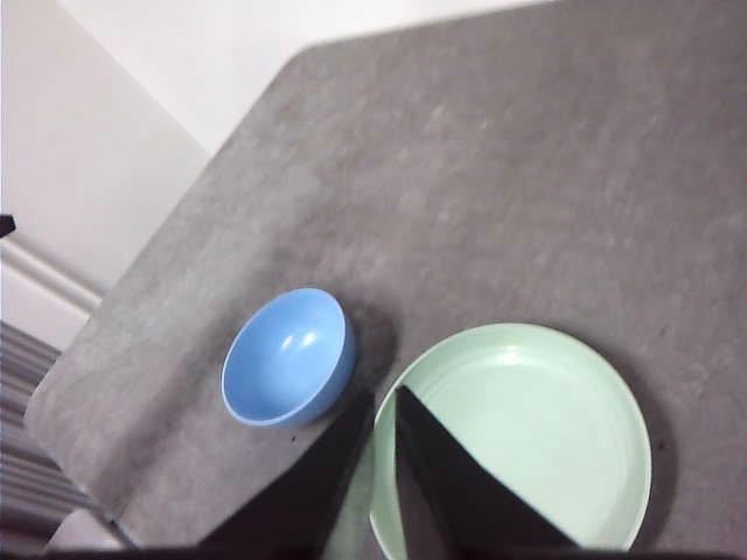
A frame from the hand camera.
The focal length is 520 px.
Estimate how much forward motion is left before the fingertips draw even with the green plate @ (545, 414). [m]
0.217m
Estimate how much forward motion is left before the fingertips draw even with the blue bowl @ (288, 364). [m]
0.362m
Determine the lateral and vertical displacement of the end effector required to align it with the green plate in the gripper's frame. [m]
Right: 0.118m, down: 0.159m
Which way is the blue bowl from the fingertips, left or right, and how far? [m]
Left: 0.095m
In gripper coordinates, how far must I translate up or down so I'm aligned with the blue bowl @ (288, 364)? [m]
Down: 0.203m
